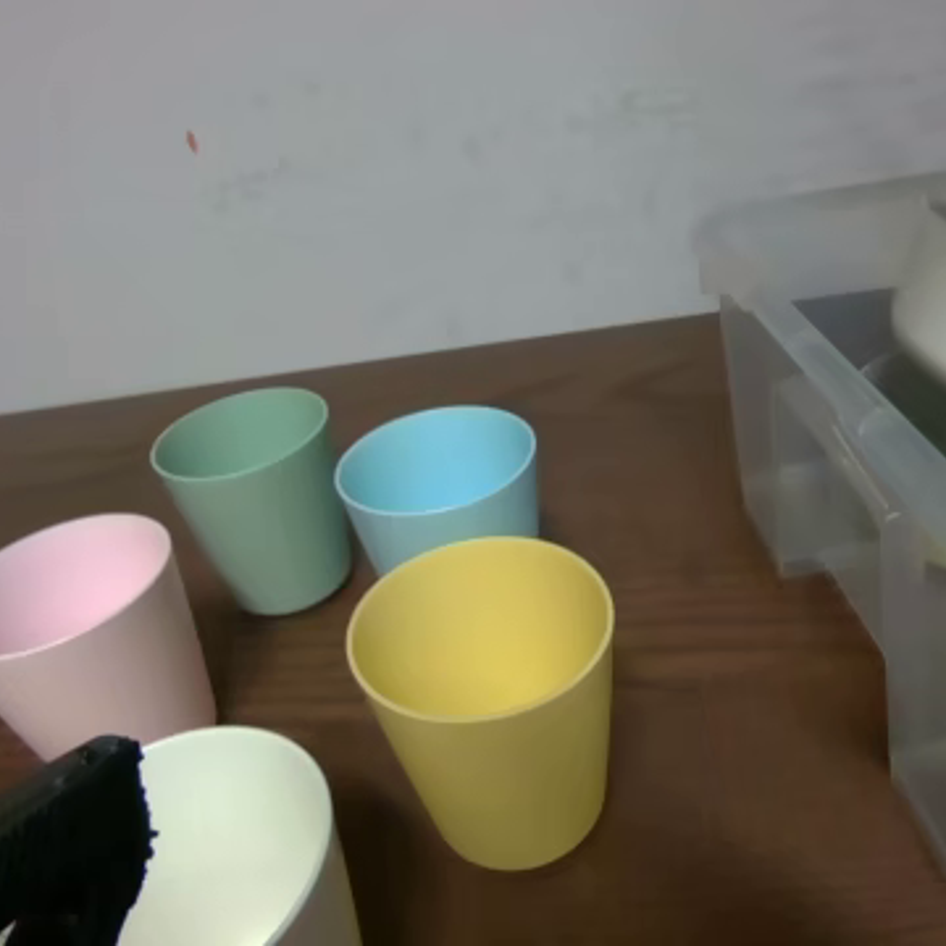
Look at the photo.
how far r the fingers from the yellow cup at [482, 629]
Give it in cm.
19.1
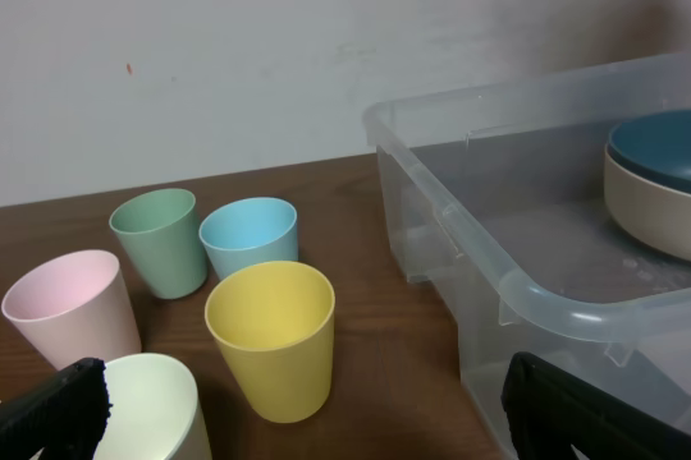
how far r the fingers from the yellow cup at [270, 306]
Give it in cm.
19.1
